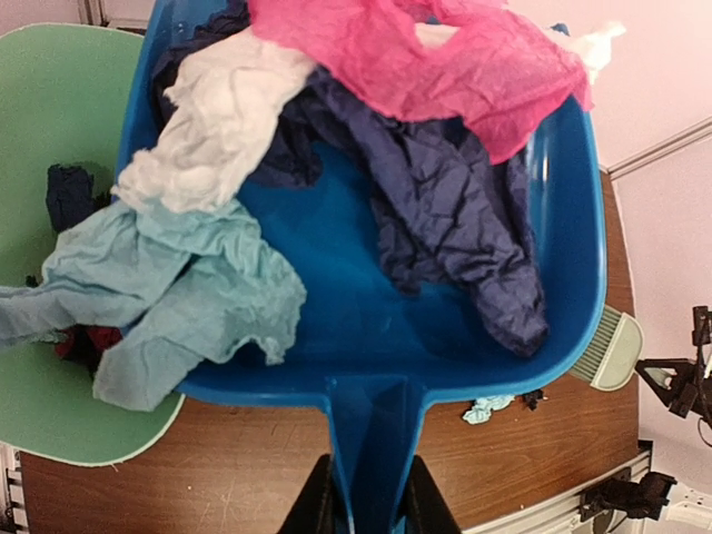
Query: Tell me how far into the scene the spot at pixel (634, 16) sits, measured from the camera. (in centimeters)
Result: 38.8 cm
Query: Work out how far the spot at pixel (572, 441) is from the spot at pixel (634, 16). (in centimeters)
Result: 73.3 cm
Query: Depth of the spot at pixel (569, 149) from the viewer (centimeters)?
Result: 9.0 cm
